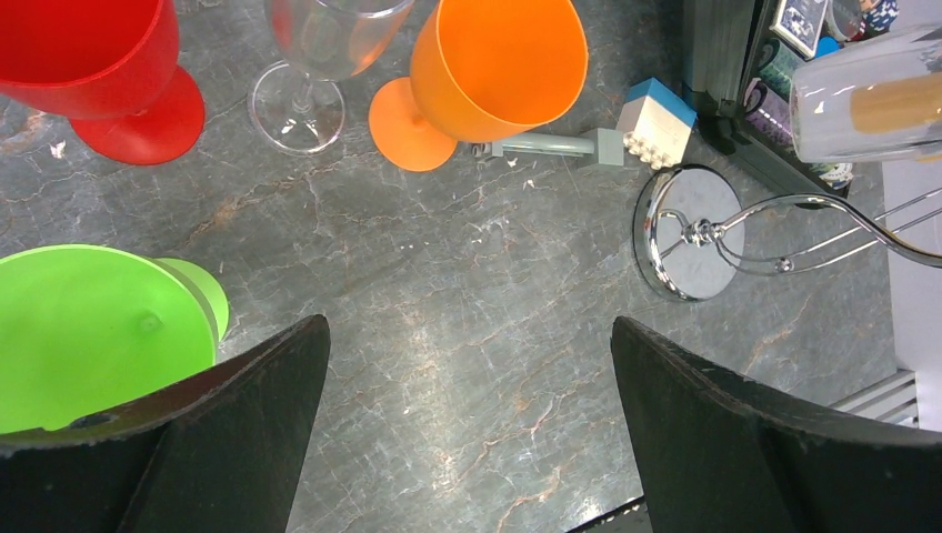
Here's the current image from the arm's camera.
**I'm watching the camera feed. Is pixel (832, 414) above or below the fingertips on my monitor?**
below

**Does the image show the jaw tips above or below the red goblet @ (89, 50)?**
below

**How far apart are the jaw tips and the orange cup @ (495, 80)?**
8 in

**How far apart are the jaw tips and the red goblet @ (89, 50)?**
9 in

